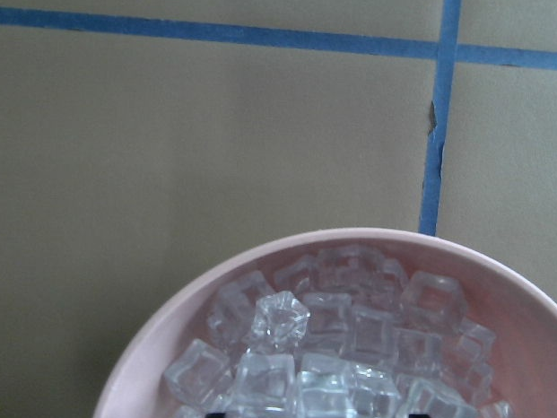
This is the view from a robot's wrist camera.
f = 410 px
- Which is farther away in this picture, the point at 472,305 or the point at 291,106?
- the point at 291,106
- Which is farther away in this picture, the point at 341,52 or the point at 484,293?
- the point at 341,52
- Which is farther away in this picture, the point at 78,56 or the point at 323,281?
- the point at 78,56
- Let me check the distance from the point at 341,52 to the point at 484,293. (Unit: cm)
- ~14.9 cm
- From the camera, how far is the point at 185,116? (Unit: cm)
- ~24.1 cm
